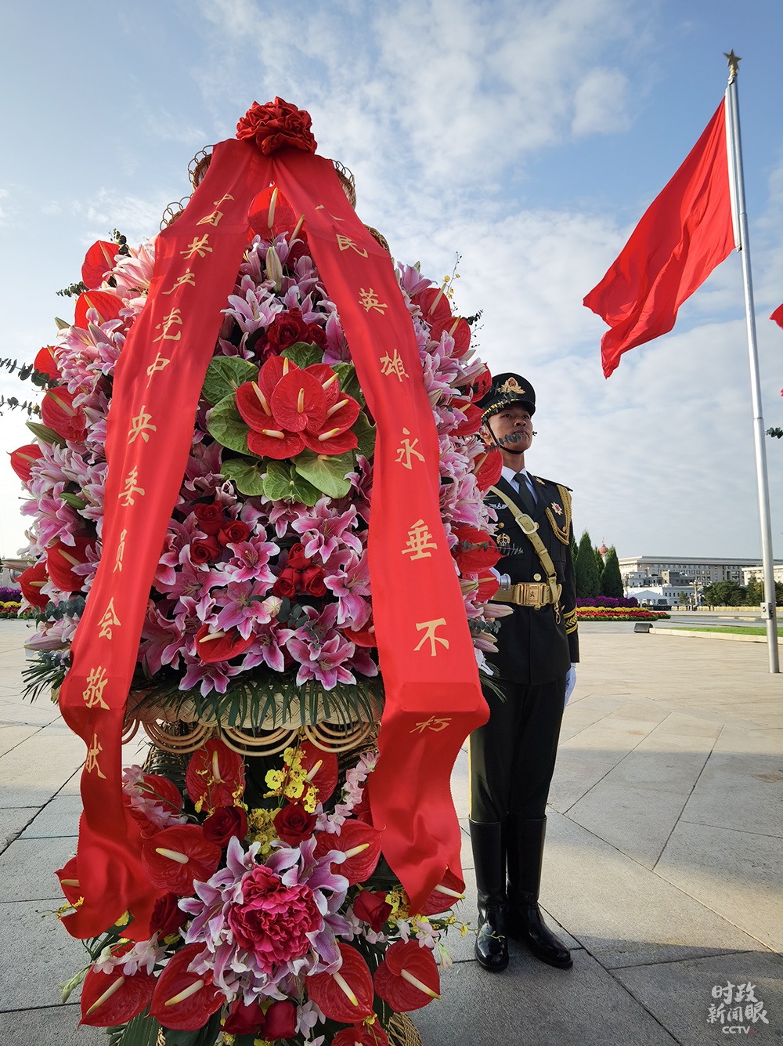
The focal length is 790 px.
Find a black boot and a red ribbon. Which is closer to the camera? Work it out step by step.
Black boot: at (529, 892), depth ≈ 258.3 cm
Red ribbon: at (153, 492), depth ≈ 159.3 cm
Compare the depths: 159.3 < 258.3
Closer to the camera: red ribbon
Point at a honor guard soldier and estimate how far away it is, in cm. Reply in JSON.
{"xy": [521, 687], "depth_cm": 265.6}
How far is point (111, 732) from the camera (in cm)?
153.5
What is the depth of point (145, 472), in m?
1.609
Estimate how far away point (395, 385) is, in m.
1.695
